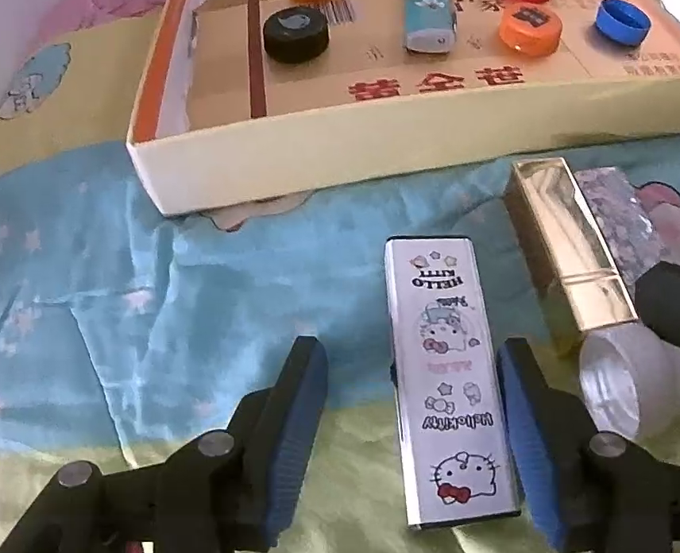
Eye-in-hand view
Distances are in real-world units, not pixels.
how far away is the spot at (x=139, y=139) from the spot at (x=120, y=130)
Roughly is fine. Just about 0.06 meters.
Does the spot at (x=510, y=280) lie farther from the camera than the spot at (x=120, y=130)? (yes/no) No
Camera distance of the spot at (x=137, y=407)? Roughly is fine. 0.12 meters from the camera.
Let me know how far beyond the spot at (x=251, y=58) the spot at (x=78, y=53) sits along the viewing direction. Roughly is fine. Looks like 0.03 meters.
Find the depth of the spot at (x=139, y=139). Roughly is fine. Approximately 0.14 meters.
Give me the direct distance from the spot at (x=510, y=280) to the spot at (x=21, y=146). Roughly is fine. About 0.22 meters, straight-line.
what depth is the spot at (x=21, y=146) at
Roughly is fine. I'd say 0.19 meters.
